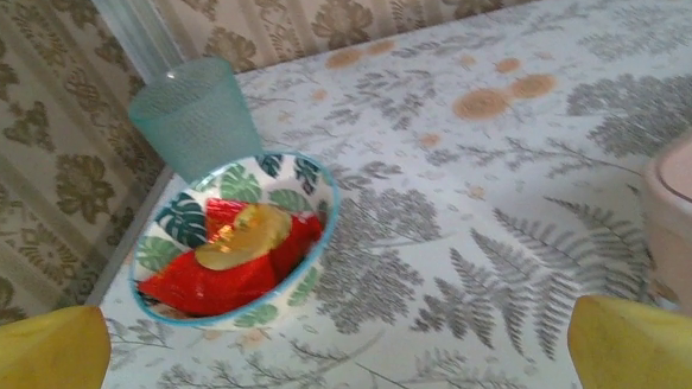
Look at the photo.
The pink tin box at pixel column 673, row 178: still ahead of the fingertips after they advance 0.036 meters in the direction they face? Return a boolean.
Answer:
true
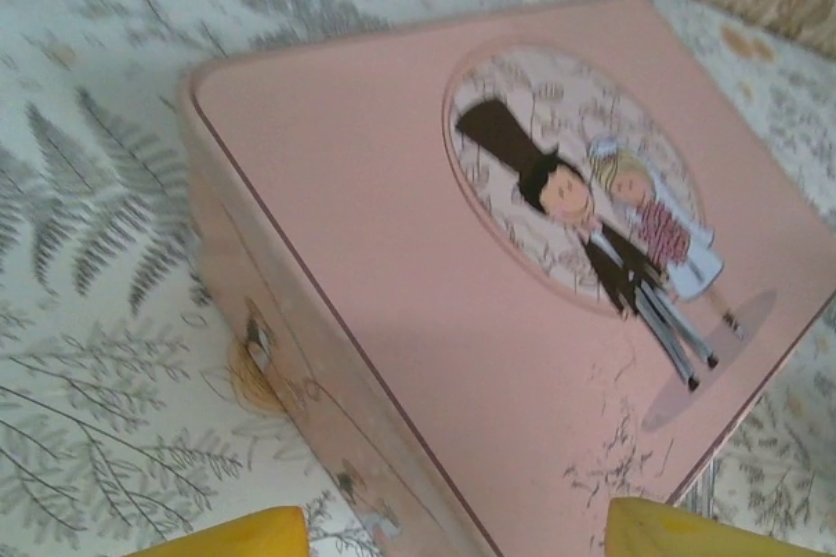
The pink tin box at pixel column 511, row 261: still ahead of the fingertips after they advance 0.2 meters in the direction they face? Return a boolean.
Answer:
false
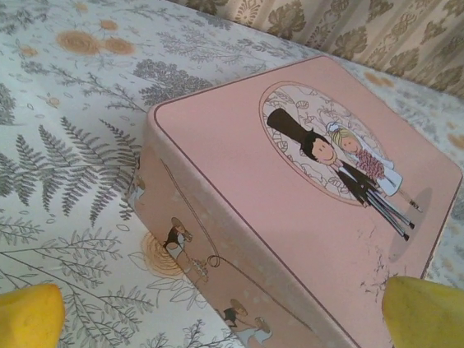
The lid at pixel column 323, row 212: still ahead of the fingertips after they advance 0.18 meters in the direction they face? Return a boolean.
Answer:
false
